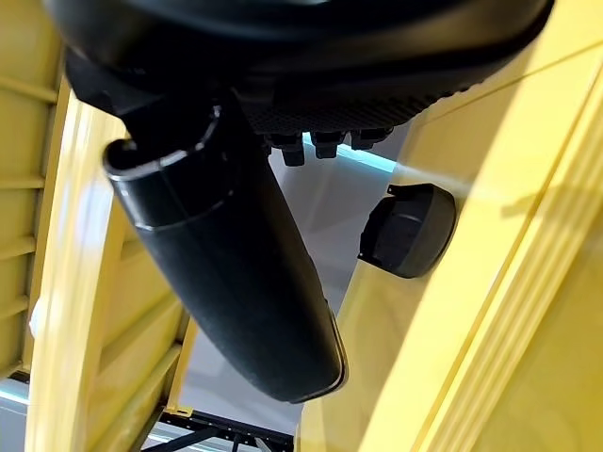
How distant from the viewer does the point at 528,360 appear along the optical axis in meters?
0.253

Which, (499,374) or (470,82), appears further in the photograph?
(499,374)

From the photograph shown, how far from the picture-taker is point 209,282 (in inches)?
2.29

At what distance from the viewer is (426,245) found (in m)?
0.343

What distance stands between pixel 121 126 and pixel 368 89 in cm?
25.4

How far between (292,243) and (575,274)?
0.293 metres

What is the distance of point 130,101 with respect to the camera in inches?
2.06

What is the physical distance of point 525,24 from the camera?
4.8 cm

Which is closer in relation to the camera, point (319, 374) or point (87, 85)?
point (87, 85)

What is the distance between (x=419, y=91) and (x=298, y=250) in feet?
0.144

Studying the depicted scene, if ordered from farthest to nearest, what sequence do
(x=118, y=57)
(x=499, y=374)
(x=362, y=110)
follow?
(x=499, y=374) → (x=362, y=110) → (x=118, y=57)

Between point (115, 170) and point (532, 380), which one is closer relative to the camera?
point (115, 170)

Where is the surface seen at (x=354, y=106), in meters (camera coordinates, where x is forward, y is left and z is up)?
(0.066, -0.013, 0.030)

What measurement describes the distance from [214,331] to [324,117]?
59 millimetres

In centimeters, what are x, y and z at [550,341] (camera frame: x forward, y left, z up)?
(25.1, -22.4, -9.6)

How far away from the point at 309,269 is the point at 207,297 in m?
0.025

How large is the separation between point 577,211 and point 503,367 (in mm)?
142

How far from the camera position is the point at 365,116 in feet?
0.232

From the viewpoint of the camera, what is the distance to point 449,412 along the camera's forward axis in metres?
0.249

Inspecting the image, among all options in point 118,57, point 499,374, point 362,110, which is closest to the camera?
point 118,57

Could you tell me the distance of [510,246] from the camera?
0.244 metres

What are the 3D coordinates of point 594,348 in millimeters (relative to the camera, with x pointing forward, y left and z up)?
(260, -276, -108)

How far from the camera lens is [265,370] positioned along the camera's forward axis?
72 mm
